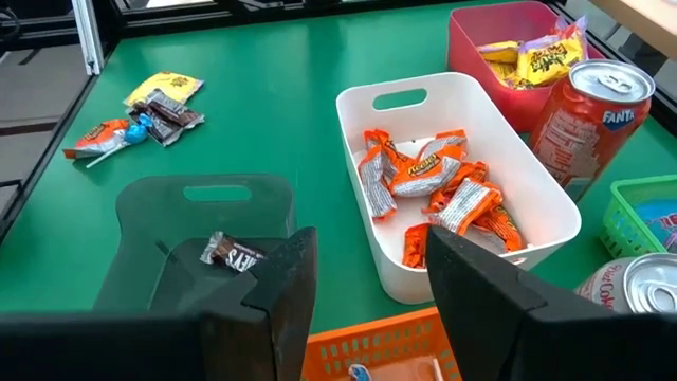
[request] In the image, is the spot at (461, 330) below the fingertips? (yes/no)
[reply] Yes.
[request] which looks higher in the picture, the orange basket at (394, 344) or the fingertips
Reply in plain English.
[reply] In the picture, the fingertips appear higher than the orange basket at (394, 344).
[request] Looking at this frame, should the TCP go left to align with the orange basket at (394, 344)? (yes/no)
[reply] No
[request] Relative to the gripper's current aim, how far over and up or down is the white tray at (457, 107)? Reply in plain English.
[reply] Move 112 mm to the right and 11 mm up to align with the white tray at (457, 107).
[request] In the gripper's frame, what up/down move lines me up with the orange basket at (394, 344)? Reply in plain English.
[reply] For the arm to point straight at the orange basket at (394, 344), its up/down shift in the gripper's frame is 121 mm down.
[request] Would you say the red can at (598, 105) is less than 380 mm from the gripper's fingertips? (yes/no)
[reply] Yes
